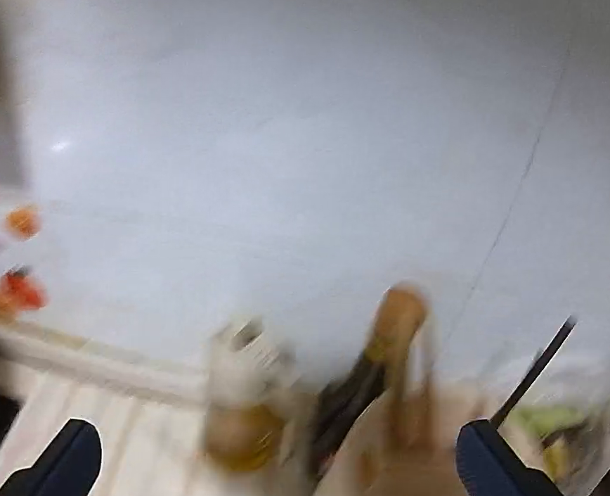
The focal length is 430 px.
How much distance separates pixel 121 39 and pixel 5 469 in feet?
1.312

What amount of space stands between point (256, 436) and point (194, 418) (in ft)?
0.319

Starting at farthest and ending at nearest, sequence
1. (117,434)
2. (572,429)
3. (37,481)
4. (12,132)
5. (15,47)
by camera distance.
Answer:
(117,434), (572,429), (12,132), (15,47), (37,481)

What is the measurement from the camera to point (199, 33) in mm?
223

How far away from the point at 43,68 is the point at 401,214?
263 millimetres

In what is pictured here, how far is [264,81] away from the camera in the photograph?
9.41 inches

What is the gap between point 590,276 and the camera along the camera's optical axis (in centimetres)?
28.0

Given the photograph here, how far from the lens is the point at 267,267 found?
32.3 centimetres

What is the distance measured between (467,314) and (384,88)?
0.607ft

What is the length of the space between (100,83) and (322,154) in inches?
5.99

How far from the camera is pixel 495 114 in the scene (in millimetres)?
231

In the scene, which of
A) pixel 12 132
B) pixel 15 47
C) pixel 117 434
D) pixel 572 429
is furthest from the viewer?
pixel 117 434

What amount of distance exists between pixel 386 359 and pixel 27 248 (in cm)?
32.3

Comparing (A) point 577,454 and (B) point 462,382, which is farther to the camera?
(B) point 462,382

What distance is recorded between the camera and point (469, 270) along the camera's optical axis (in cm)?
29.6

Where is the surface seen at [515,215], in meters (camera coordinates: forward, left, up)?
(0.266, -0.142, 0.025)

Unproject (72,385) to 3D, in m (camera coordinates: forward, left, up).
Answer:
(0.406, 0.257, -0.148)

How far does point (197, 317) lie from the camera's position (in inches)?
14.40

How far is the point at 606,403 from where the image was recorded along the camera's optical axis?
319 mm

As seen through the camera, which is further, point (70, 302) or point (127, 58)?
point (70, 302)

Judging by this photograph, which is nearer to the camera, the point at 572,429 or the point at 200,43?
the point at 200,43

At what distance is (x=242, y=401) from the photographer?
1.011ft

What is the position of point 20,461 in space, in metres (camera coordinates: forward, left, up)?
(0.319, 0.283, -0.206)
